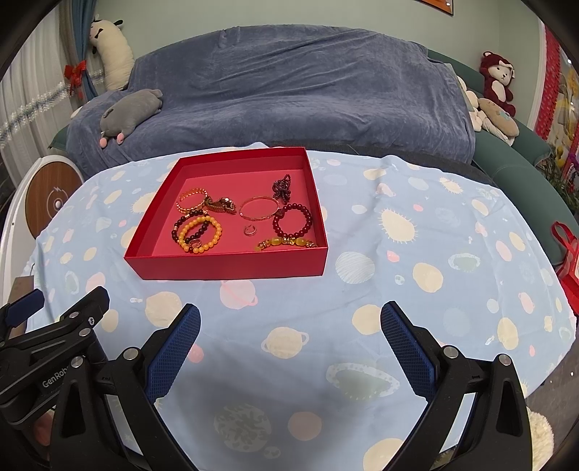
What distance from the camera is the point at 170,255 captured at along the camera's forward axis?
0.218m

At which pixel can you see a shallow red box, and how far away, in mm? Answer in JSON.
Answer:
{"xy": [231, 267], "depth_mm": 236}

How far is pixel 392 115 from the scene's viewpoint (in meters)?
0.843

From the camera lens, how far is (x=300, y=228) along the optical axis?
30.9 cm

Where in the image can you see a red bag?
(568, 253)

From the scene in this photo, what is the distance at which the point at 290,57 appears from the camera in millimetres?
948

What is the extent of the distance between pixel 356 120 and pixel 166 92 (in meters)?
1.191

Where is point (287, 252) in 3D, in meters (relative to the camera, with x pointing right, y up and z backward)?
(-0.004, -0.008, -0.221)

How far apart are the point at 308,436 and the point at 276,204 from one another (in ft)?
1.013

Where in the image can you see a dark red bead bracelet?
[292, 220]

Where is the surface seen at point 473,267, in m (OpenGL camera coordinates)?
(0.274, -0.036, -0.253)

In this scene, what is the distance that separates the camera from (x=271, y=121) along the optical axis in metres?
0.820

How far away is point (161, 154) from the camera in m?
0.844

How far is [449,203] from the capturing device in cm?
35.3

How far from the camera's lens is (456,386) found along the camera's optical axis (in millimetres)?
43

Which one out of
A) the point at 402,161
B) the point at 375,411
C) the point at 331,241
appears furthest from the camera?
the point at 402,161

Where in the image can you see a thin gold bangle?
(259, 208)

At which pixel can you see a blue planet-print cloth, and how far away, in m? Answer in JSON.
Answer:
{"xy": [415, 253], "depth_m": 0.276}

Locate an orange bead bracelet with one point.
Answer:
[200,233]

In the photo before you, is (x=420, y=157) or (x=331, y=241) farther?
(x=420, y=157)

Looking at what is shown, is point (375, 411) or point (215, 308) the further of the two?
point (215, 308)

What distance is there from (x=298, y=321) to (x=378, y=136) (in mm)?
911

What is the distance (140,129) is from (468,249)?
4.333ft
